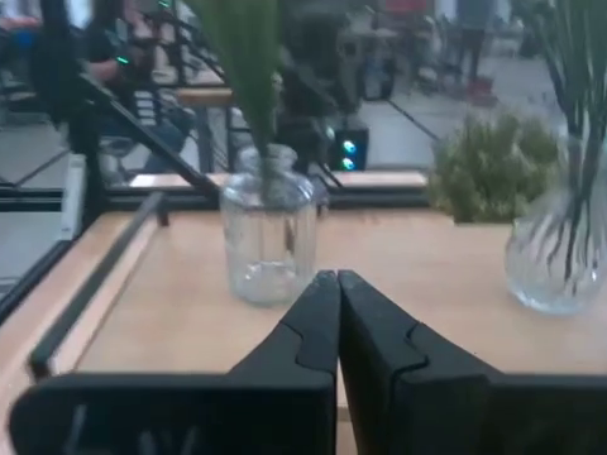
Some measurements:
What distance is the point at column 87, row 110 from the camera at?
0.653 m
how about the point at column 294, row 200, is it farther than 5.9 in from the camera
Yes
